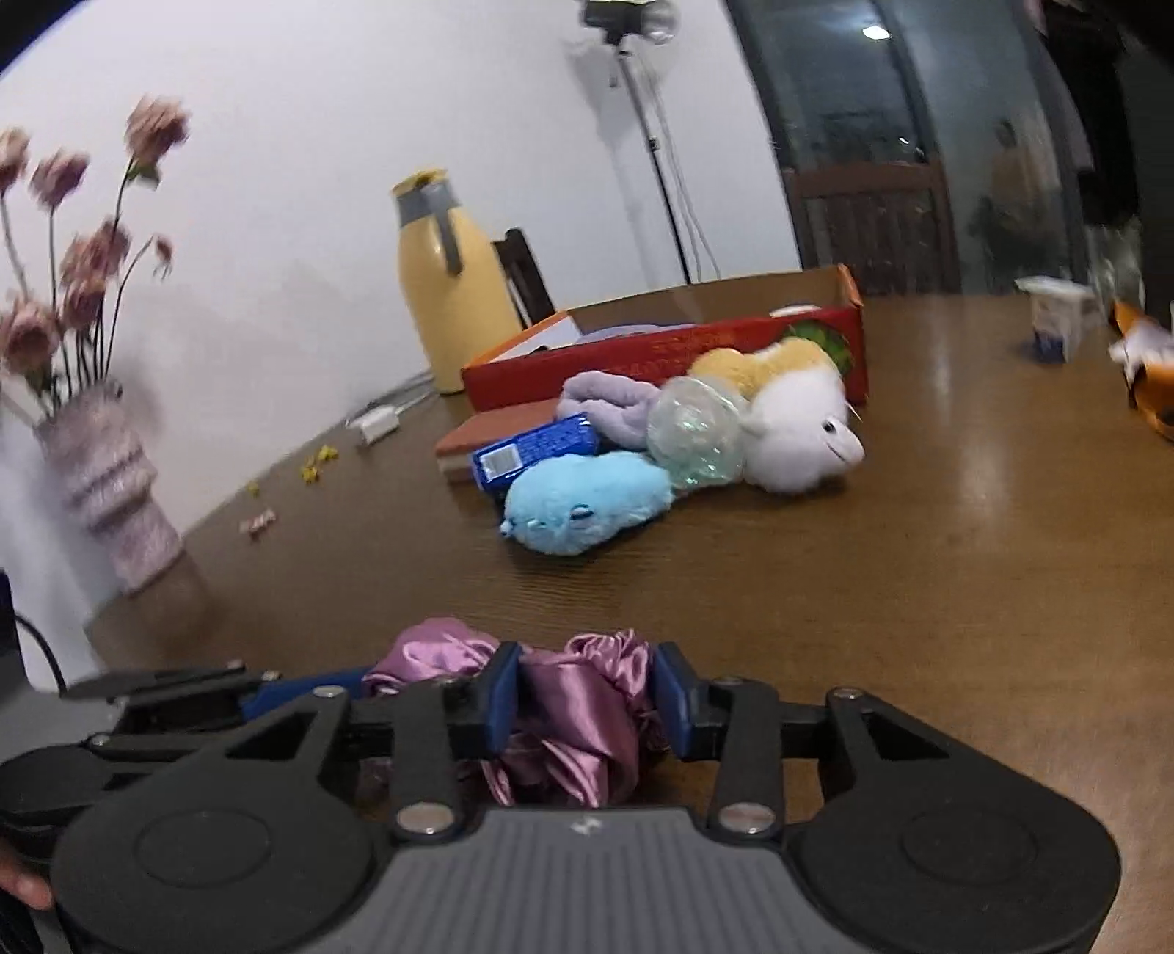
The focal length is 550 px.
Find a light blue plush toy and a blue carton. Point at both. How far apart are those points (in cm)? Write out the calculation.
Light blue plush toy: pixel (588, 500), depth ≈ 26.4 cm
Blue carton: pixel (533, 452), depth ≈ 32.2 cm
Offset in the image plane ≈ 4.6 cm
Depth offset = 32.2 - 26.4 = 5.8 cm
Straight-line distance = √(offset in the image plane² + depth offset²) = √(4.6² + 5.8²) = 7.4 cm
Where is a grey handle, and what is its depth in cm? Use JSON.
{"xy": [450, 247], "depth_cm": 60.0}
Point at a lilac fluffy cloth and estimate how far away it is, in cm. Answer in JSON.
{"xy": [613, 404], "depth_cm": 34.5}
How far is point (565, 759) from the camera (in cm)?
11.8
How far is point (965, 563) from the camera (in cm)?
19.0
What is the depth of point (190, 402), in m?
0.625
